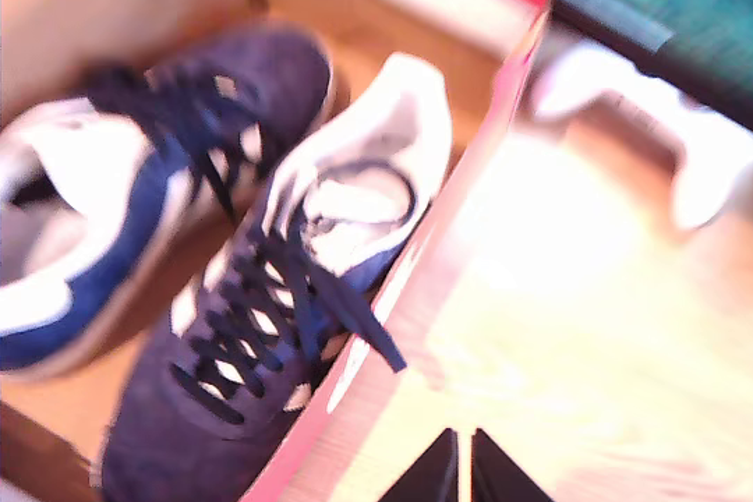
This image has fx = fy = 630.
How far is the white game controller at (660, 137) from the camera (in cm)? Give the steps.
Real span ≈ 15.2 cm
Endpoints: (557, 59), (730, 190)
Span in pixels = √((730 - 557)² + (190 - 59)²) = 217 px
Distance from the camera = focal length · real span / span in pixels = 630 · 15.2 / 217 = 44.1 cm
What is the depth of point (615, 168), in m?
0.469
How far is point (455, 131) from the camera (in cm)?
43.0
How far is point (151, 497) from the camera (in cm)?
28.6
